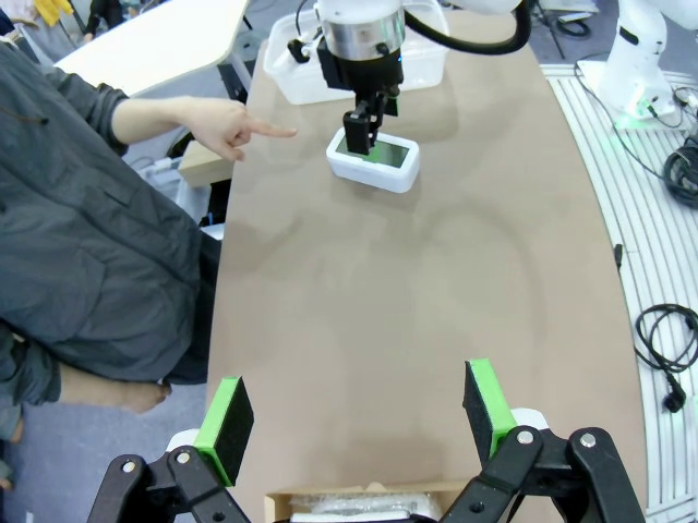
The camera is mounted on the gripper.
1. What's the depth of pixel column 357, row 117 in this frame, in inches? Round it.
17
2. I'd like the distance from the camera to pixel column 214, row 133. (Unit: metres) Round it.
0.52
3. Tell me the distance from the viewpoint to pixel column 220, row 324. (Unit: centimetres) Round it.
56
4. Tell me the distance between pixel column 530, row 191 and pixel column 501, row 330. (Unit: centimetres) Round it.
22
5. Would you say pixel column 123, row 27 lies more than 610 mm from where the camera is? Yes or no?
yes
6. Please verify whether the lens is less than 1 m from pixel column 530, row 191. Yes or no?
yes
